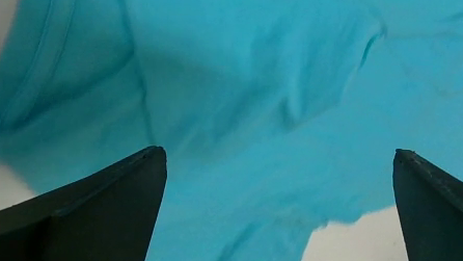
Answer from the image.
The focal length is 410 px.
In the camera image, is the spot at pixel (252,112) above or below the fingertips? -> Above
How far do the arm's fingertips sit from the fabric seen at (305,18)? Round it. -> Approximately 0.14 m
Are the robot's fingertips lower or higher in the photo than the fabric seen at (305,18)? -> Lower
